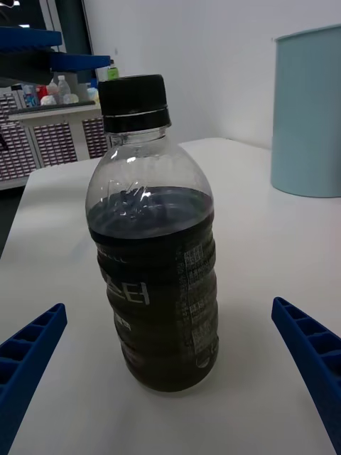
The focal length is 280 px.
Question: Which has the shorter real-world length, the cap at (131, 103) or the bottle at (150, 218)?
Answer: the cap

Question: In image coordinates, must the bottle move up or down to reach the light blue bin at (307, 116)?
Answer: up

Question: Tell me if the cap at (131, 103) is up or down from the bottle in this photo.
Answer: up

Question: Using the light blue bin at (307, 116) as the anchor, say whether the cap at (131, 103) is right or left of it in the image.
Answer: left

